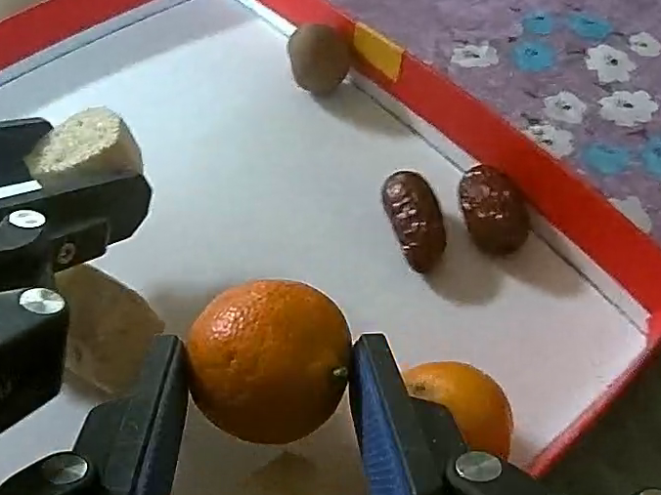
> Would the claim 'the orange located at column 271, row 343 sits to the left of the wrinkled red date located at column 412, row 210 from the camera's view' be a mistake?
No.
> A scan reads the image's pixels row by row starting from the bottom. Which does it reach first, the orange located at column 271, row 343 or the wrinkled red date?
The orange.
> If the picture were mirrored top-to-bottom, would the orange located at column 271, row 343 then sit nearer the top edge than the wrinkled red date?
Yes.
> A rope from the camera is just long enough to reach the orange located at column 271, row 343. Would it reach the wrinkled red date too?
No.
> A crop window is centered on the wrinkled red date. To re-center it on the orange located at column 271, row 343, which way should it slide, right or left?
Left.
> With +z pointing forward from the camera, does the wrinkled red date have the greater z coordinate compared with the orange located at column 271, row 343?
Yes.
